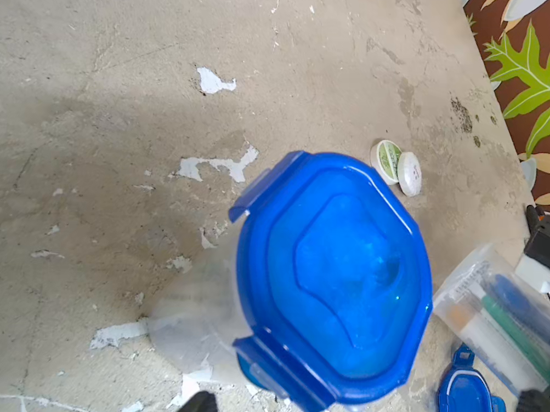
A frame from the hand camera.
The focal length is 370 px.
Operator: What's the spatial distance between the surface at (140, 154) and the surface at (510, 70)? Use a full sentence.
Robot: The segment joining the surface at (140, 154) and the surface at (510, 70) has a length of 695 millimeters.
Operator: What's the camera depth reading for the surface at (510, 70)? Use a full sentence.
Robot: Seen from the camera, the surface at (510, 70) lies at a depth of 638 millimeters.
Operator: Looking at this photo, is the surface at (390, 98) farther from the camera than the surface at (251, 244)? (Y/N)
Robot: Y
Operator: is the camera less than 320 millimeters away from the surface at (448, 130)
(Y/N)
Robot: N
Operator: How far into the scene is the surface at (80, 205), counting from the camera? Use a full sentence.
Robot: The camera is separated from the surface at (80, 205) by 243 millimeters.
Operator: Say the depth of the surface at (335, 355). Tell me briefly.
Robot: The surface at (335, 355) sits 116 millimeters from the camera.
